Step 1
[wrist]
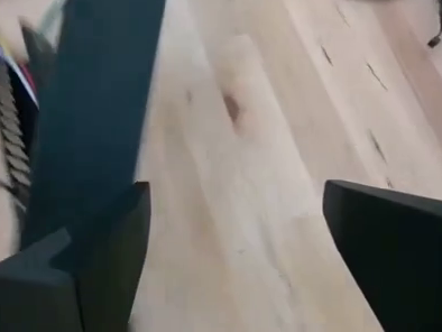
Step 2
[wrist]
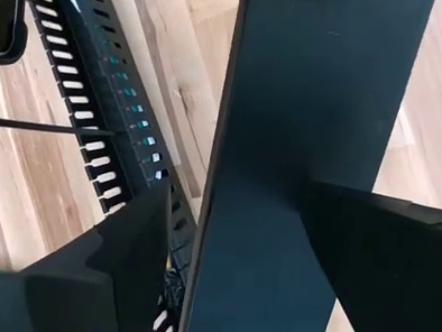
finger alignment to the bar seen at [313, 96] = 0.019 metres right and 0.031 metres up
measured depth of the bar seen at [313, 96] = 0.096 metres
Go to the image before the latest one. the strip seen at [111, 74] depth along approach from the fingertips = 0.011 metres
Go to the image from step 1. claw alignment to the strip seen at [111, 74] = 0.037 metres left and 0.034 metres up
